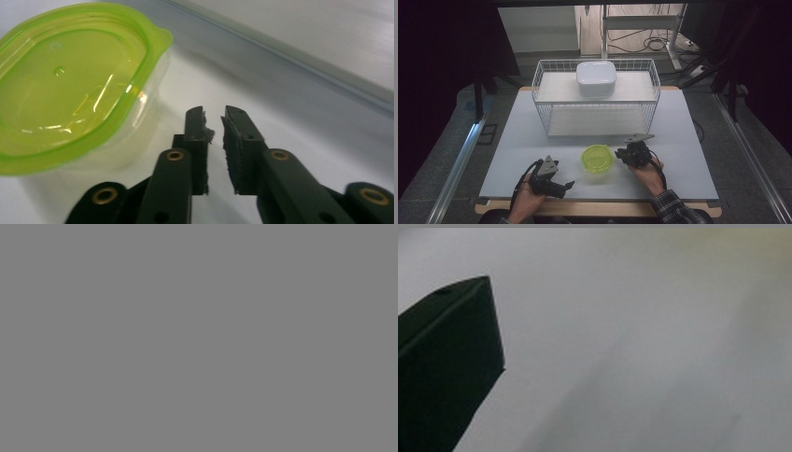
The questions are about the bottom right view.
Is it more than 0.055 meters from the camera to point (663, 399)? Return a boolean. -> true
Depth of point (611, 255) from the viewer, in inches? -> Approximately 6.3 inches.
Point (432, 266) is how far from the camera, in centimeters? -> Its depth is about 16.7 centimeters.
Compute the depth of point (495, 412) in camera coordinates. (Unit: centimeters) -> The depth is 13.9 centimeters.
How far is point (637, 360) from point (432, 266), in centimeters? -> Somewhere around 9.1 centimeters.
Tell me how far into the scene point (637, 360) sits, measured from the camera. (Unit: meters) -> Maybe 0.140 meters.
